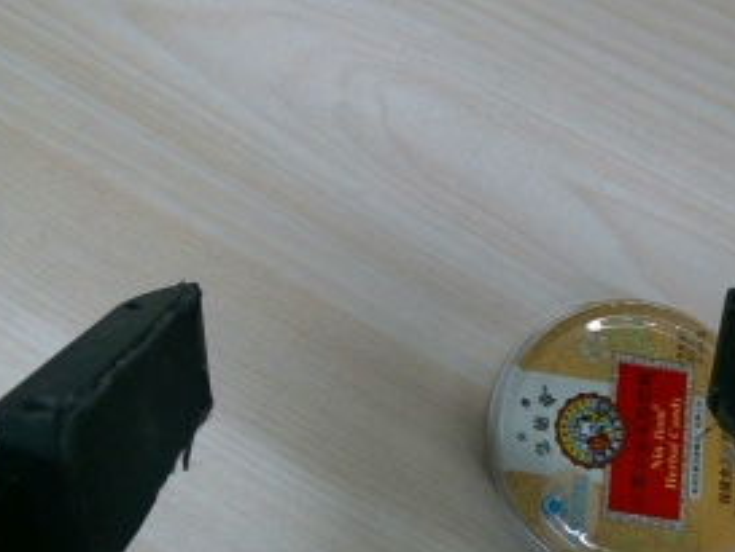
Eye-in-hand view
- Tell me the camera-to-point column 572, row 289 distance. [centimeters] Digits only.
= 17.6
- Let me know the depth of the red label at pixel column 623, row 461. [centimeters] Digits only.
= 14.2
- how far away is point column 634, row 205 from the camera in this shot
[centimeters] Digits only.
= 18.1
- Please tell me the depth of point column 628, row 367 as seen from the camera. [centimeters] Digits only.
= 14.6
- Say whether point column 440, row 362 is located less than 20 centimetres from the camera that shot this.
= yes
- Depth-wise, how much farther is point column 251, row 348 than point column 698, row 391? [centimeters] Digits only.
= 2.9
